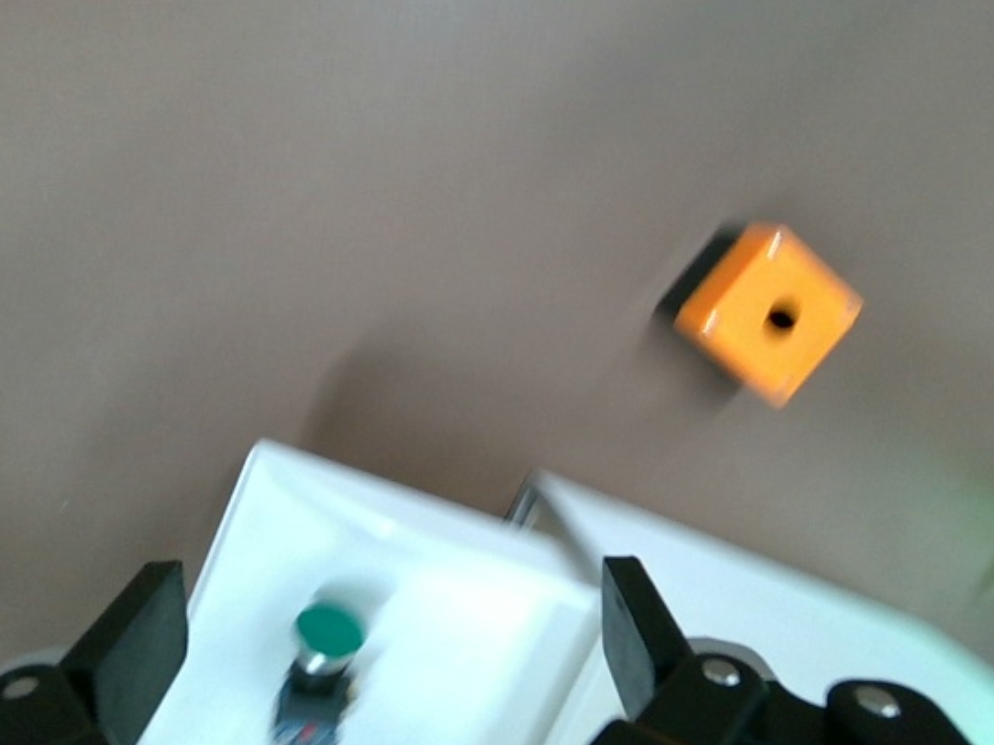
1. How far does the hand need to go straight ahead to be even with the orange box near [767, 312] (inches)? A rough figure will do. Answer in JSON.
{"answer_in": 10}
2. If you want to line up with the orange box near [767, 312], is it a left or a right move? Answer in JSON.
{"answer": "right"}
